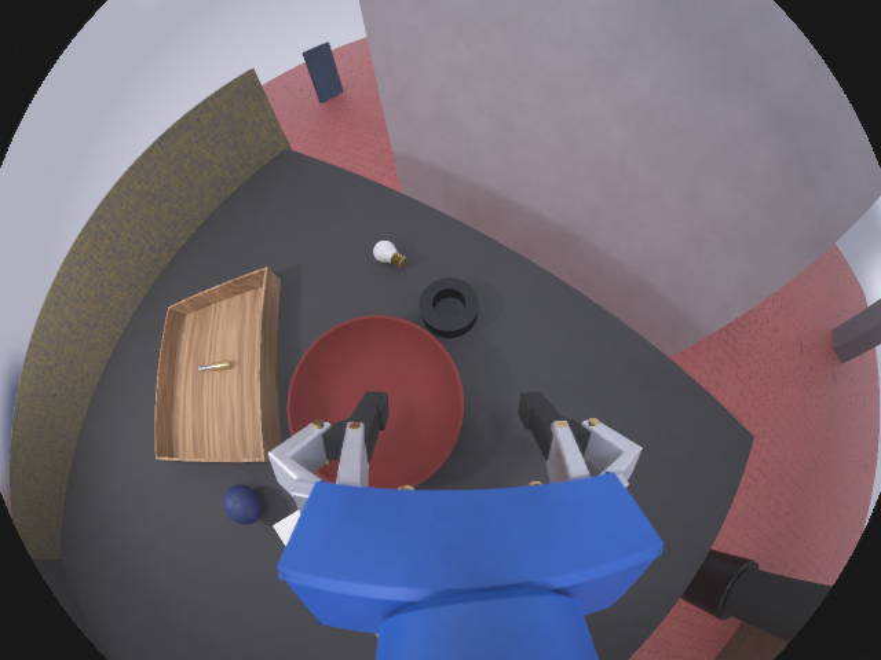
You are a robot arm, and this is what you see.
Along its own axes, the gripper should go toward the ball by 19.2 centimeters to the left and 13.8 centimeters down.
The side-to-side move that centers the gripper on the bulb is 6.0 centimeters to the left.
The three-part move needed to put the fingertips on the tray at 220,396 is 26.6 centimeters to the left, 7.5 centimeters down and 12.1 centimeters forward.
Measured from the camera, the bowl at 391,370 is 27.2 centimeters away.
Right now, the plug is 30.6 centimeters from the gripper tips.
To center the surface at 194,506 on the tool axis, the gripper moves 31.1 centimeters to the left and 19.8 centimeters down.
